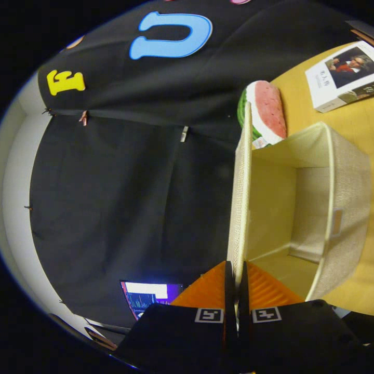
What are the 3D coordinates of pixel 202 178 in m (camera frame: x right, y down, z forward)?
(0.090, -0.061, 1.058)

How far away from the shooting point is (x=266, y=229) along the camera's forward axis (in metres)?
0.336

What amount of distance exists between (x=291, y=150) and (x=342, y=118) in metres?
0.194

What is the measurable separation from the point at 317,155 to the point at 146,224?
93.1 cm

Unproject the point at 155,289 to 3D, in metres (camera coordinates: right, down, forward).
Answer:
(-0.226, 0.629, 0.770)

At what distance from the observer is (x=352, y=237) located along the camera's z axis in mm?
143

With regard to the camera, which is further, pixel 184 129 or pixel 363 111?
pixel 184 129

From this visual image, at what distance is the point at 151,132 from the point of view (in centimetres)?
104.5

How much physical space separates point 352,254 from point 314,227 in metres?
0.153

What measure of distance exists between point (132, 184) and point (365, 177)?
3.375ft

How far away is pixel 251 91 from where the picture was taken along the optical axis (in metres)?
0.426

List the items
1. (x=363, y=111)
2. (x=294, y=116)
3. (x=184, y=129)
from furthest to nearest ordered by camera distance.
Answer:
(x=184, y=129) → (x=294, y=116) → (x=363, y=111)

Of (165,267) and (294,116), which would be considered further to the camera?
(165,267)

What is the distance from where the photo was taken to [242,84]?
2.098ft

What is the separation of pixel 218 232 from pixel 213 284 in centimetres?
97.8

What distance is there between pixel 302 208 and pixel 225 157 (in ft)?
2.664

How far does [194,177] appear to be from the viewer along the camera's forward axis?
3.458ft

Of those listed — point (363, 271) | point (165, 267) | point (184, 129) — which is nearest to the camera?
point (363, 271)

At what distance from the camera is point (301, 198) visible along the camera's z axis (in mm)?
345

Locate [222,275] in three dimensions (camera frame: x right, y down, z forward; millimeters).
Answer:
(22, 77, 111)

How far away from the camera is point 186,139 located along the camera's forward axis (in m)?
1.075

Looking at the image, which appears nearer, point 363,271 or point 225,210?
point 363,271

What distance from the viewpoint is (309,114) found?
341 mm
